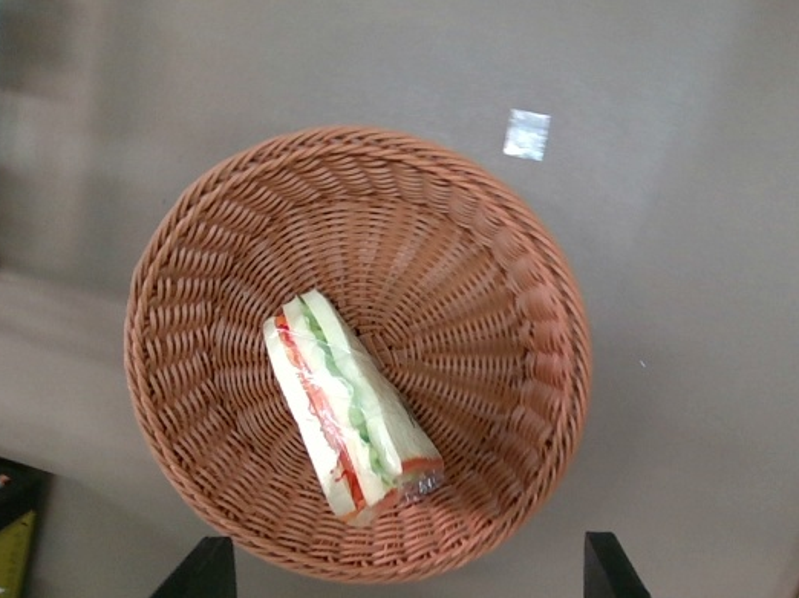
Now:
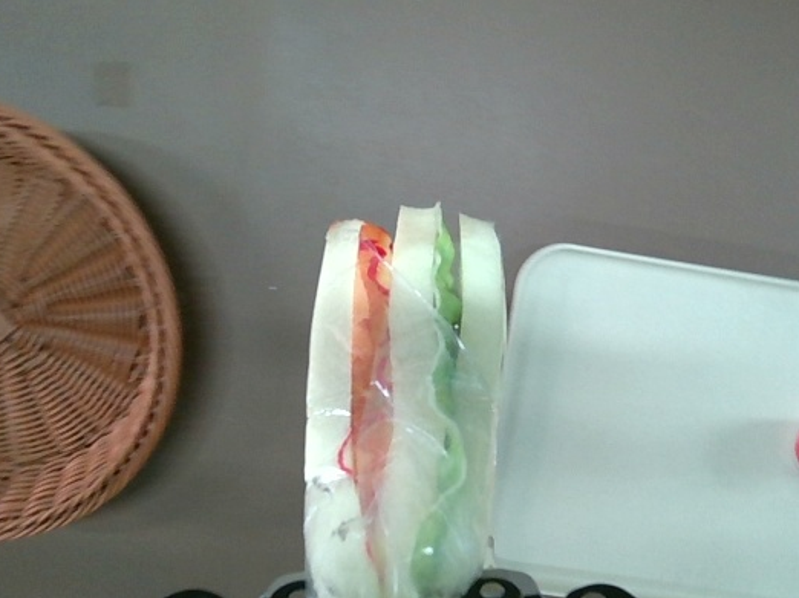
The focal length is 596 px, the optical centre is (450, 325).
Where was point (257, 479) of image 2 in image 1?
[579, 546]
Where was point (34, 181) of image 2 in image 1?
[435, 226]
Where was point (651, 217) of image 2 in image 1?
out of view
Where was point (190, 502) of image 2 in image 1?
[505, 558]
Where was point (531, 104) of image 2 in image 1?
out of view
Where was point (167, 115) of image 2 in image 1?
[576, 177]
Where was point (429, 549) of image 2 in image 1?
out of view
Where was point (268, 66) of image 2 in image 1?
[692, 143]
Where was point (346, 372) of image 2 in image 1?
out of view
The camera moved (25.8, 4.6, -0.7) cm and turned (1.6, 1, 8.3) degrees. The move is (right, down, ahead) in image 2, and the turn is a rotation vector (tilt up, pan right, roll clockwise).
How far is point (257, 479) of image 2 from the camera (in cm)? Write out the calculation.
In image 1: (579, 546)
Lens distortion: small
Corrected for the turn = (579, 546) rotated by (-1.6, -1, -8.3) degrees = (601, 544)
Parallax in x = 601 − 257 = 344 px
Pixels from centre = 601 − 450 = 151 px
Depth = (focal length × move right − pixels from centre × move ahead) / parallax = (596 × 25.8 − 151 × (-0.7)) / 344 = (15376.8 − (-105.7)) / 344 = 15482.5 / 344 = 45.0 cm
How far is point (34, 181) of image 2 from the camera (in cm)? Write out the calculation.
In image 1: (435, 226)
Lens distortion: small
Corrected for the turn = (435, 226) rotated by (-1.6, -1, -8.3) degrees = (412, 247)
Parallax in x = 412 − 34 = 378 px
Pixels from centre = 412 − 450 = -38 px
Depth = (focal length × move right − pixels from centre × move ahead) / parallax = (596 × 25.8 − (-38) × (-0.7)) / 378 = (15376.8 − 26.6) / 378 = 15350.2 / 378 = 40.6 cm
